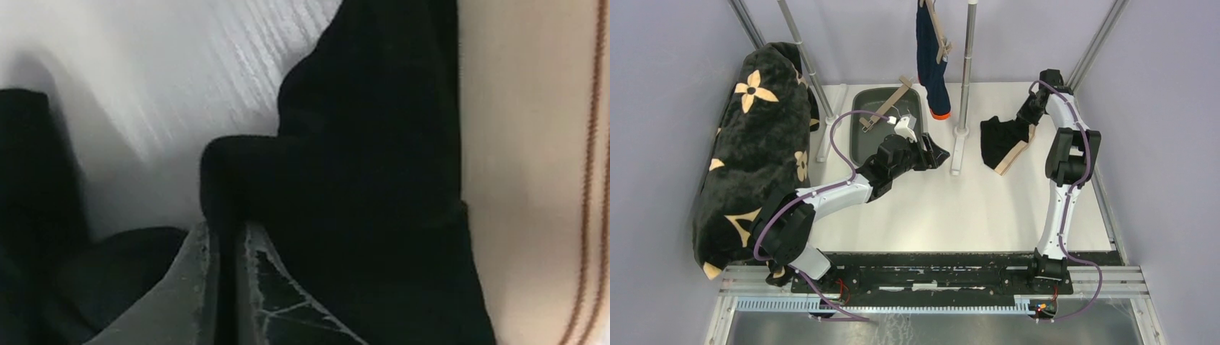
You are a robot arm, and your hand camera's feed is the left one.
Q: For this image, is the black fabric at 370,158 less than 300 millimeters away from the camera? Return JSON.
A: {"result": true}
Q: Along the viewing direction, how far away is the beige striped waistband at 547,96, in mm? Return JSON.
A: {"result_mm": 137}
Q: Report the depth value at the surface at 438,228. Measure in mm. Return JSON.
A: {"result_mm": 158}
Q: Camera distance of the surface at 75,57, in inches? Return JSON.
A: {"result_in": 7.0}
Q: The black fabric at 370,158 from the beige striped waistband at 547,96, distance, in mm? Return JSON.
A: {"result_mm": 40}
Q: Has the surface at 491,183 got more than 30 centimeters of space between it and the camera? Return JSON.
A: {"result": false}
